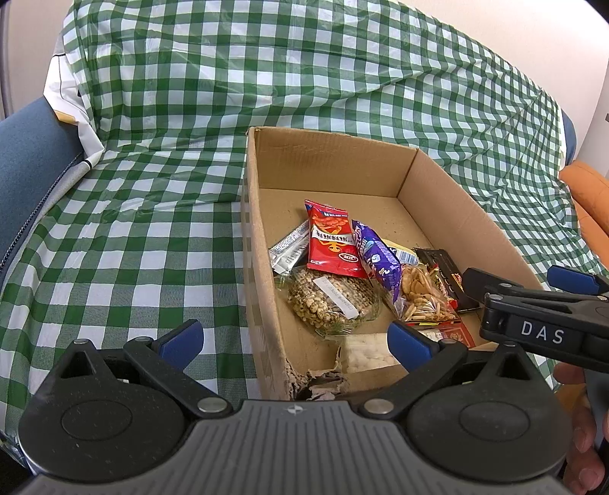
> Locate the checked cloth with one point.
(133, 248)
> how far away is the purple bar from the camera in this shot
Estimated at 27.5 cm.
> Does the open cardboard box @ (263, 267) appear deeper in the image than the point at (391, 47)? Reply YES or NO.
NO.
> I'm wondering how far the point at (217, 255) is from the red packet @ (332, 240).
Around 15.1 cm, point to point.
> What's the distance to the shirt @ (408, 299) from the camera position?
This photo doesn't show any shirt.
